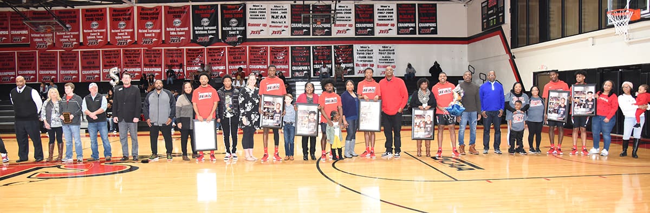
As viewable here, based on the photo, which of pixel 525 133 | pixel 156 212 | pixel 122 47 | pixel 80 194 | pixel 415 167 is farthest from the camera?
pixel 122 47

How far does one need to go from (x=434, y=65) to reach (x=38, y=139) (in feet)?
56.8

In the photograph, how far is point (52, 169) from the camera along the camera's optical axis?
7.54 metres

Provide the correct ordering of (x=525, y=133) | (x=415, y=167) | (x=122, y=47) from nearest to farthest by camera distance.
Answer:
(x=415, y=167), (x=525, y=133), (x=122, y=47)

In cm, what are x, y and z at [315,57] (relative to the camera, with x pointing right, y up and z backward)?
(-46, 242, -2203)

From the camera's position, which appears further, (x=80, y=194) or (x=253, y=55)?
(x=253, y=55)

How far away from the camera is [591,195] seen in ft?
17.0

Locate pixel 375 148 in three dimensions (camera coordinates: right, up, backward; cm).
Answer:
(112, -93, -998)

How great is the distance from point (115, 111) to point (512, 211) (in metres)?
6.88

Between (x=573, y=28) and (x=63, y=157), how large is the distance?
1453 centimetres

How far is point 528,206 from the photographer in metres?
4.79

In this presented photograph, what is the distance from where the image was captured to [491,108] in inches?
338

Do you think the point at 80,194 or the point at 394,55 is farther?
the point at 394,55

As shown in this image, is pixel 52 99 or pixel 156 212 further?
pixel 52 99

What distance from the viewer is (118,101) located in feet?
27.1

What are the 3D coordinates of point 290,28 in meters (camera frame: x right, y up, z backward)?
(-1.66, 3.78, -21.75)

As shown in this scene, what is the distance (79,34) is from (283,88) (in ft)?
57.1

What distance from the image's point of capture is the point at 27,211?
4.82 meters

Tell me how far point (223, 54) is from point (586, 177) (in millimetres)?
17823

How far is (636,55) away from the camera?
38.3 feet

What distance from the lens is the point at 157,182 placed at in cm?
635

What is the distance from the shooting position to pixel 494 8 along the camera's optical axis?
1955 cm

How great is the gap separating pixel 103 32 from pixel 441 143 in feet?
61.3
